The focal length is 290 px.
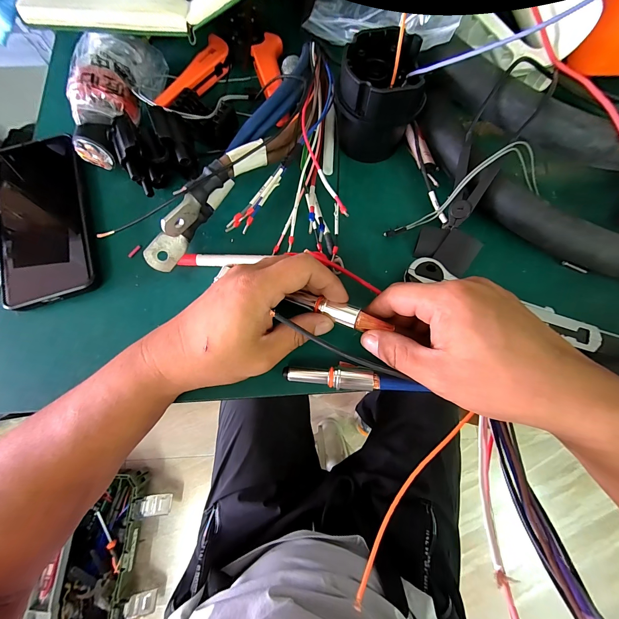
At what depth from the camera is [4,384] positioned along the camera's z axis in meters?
0.23

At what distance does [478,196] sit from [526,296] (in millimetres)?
100

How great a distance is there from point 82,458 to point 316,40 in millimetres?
402

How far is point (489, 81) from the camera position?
0.770ft

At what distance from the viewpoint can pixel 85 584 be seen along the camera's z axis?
81.4 cm

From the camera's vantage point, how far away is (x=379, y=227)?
10.50 inches

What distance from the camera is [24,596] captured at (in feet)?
0.63

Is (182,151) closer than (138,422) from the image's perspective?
No

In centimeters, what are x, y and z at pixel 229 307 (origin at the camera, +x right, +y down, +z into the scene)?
(-4.8, -0.1, 17.1)

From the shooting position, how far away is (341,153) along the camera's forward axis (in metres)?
0.29

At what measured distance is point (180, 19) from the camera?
0.25m

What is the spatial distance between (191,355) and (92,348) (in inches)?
4.85

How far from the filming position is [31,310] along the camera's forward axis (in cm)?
24.1

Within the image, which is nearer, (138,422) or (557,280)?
(138,422)

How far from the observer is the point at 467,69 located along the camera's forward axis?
0.24m

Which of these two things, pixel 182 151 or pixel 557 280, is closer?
pixel 182 151

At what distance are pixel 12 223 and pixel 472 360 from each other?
96.1 cm

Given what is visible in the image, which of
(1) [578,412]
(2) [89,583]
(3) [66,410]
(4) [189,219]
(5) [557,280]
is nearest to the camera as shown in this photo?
(1) [578,412]

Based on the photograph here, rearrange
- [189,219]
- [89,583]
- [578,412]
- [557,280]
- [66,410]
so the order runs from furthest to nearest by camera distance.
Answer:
[89,583] → [557,280] → [189,219] → [66,410] → [578,412]

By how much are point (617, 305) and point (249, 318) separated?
12.49 inches

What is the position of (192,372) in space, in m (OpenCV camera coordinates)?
(-0.073, 0.039, 0.179)

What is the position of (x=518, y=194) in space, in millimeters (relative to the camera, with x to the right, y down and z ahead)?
(177, -98, 243)

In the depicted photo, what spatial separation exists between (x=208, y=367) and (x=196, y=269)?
0.11 metres
